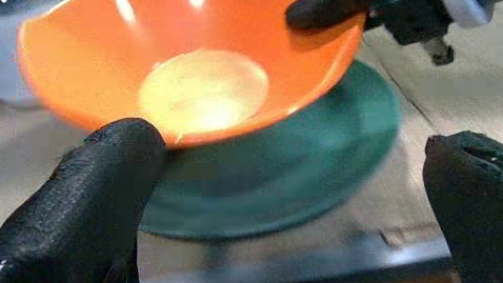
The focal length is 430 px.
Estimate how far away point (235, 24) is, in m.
0.32
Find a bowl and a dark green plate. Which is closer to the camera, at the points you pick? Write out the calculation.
Bowl: pixel (180, 43), depth: about 31.9 cm
Dark green plate: pixel (268, 180), depth: about 28.8 cm
Comparison: 28.8 < 31.9
Closer: dark green plate
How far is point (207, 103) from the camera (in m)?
0.28
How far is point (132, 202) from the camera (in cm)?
8.3
